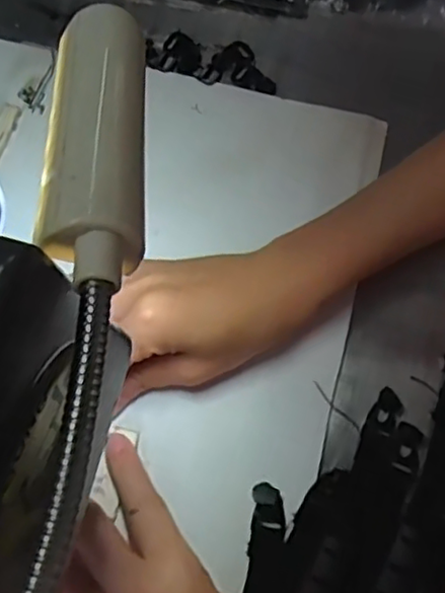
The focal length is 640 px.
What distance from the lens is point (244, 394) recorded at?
1.122 ft

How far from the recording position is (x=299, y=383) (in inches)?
13.48

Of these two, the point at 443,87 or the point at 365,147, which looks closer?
the point at 365,147

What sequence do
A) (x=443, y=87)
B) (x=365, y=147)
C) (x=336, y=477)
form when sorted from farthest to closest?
(x=443, y=87), (x=365, y=147), (x=336, y=477)

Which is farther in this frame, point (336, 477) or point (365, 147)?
point (365, 147)

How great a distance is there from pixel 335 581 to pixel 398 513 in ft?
0.139

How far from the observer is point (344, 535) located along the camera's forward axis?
322 mm

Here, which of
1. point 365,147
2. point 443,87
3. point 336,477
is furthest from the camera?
point 443,87

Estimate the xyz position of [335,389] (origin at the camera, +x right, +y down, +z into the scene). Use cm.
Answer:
(5.9, 4.6, 34.3)

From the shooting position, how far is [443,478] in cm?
33.0

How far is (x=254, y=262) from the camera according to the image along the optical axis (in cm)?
32.7

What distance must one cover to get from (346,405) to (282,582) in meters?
0.084

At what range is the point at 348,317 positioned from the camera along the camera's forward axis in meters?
0.347

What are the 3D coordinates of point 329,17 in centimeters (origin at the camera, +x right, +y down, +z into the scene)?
(7.0, -18.0, 39.0)

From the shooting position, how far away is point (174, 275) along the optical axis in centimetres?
32.0

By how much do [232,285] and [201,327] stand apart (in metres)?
0.027

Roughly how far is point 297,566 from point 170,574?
0.228ft

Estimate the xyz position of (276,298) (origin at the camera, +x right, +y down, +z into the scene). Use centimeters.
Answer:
(2.6, 0.0, 31.1)

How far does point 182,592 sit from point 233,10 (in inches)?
12.97

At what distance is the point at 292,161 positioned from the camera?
38.2 cm

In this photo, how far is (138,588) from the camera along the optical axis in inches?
10.90

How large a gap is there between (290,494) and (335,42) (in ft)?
0.913
